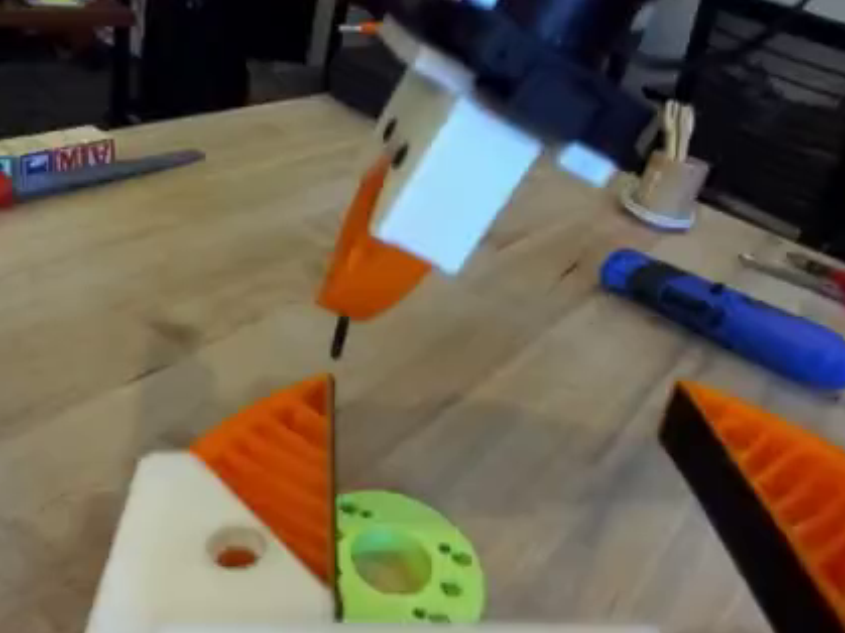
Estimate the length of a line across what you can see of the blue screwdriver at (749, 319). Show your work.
Real size: about 4.4 cm
Edge pixels: (736, 352), (758, 301)
Size in the image = sqrt((758 - 736)^2 + (352 - 301)^2) = 56 px
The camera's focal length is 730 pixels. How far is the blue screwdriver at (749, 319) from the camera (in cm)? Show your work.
Distance from the camera = focal length * real size / size in the image = 730 * 4.4 / 56 = 57.4 cm
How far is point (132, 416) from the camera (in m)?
0.405
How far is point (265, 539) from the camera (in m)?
0.112
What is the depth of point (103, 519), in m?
0.346
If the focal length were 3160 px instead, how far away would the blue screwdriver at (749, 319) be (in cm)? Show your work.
Distance from the camera = focal length * real size / size in the image = 3160 * 4.4 / 56 = 248.3 cm
